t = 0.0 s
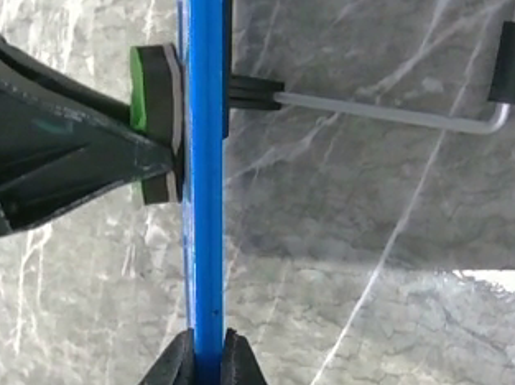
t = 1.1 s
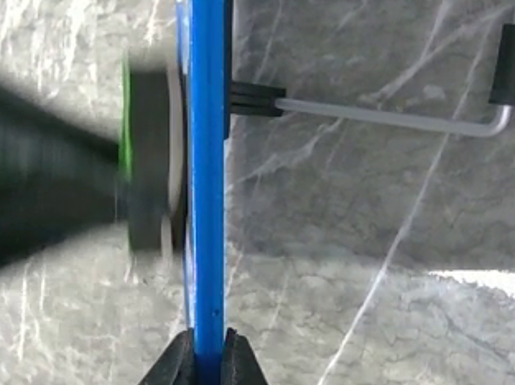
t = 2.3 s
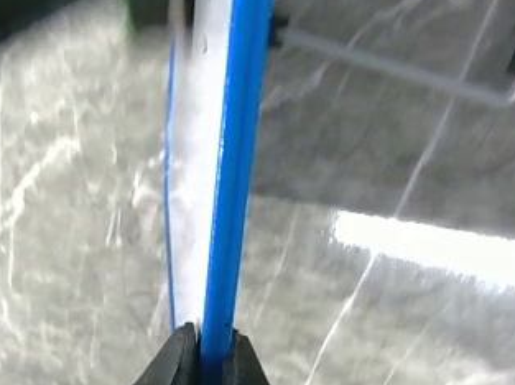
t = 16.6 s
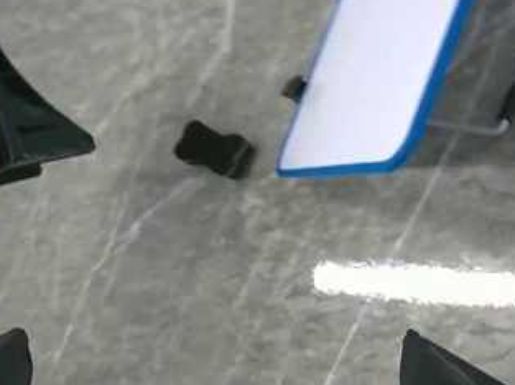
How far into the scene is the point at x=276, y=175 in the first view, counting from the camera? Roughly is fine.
31 centimetres
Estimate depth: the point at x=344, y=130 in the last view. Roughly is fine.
41 centimetres
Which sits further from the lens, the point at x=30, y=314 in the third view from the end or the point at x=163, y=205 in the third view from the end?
The point at x=30, y=314 in the third view from the end
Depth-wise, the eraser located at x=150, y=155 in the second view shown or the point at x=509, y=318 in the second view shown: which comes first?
The eraser located at x=150, y=155 in the second view shown
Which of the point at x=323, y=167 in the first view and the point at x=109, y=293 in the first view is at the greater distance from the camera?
The point at x=109, y=293 in the first view
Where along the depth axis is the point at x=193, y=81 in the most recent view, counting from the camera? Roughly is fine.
64 centimetres
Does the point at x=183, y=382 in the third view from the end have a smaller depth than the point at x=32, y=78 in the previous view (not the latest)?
Yes
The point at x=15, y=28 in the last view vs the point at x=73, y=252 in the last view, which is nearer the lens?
The point at x=73, y=252 in the last view
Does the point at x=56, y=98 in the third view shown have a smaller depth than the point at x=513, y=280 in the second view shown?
No
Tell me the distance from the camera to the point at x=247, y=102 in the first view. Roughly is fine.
30 centimetres
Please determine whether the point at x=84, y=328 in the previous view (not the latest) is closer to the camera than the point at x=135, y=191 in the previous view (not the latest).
No
